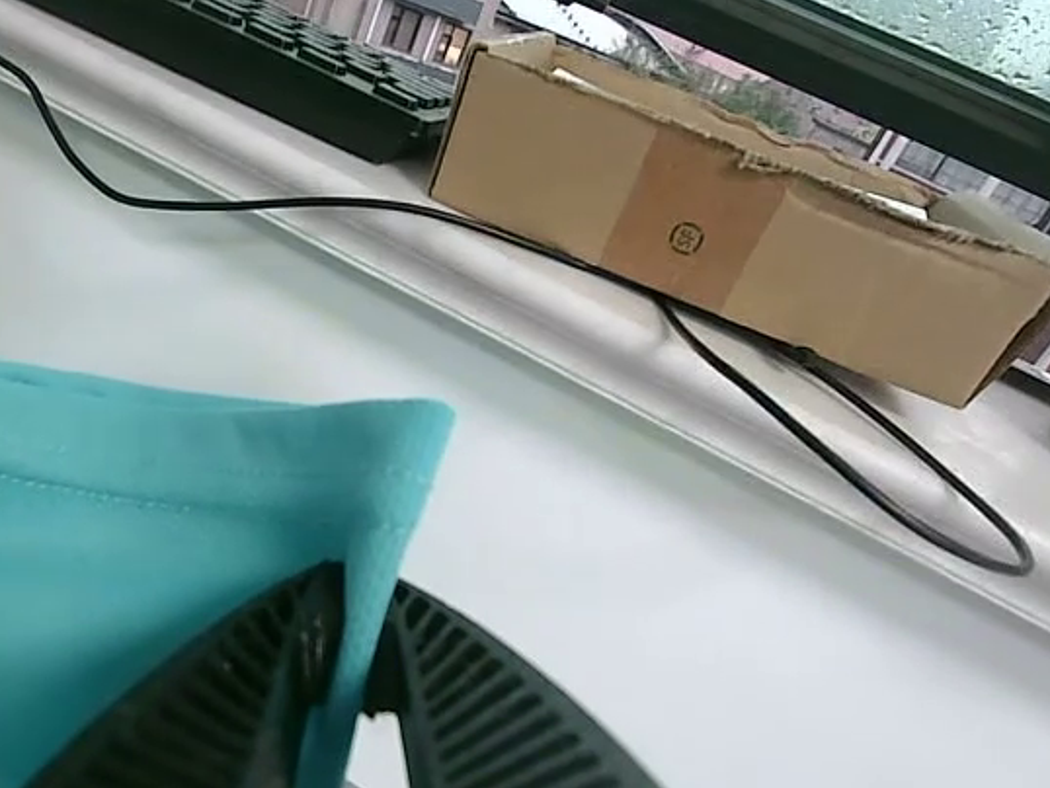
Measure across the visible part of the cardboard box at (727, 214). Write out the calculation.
Physical span ~ 19.2 cm
Edge pixels: (456, 104), (1028, 336)
Span in the image = sqrt((1028 - 456)**2 + (336 - 104)**2) = 617 px
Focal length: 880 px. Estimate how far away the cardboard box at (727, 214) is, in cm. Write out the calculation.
Depth = focal length * physical span / span in the image = 880 * 19.2 / 617 = 27.4 cm
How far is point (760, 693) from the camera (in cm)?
33.3
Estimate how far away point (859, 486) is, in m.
0.274
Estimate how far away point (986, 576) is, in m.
0.280
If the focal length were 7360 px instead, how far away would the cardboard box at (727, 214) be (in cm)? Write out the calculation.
Depth = focal length * physical span / span in the image = 7360 * 19.2 / 617 = 229.0 cm
